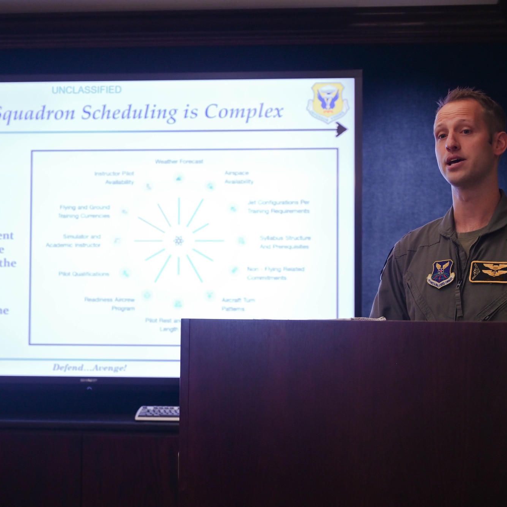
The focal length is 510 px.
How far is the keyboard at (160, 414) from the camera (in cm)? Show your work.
Edge pixels: (135, 413), (179, 413)
Real size ≈ 19.4 cm
Size in the image = 179 - 135 = 44 px
Depth = focal length · real size / size in the image = 510 · 19.4 / 44 = 224.9 cm
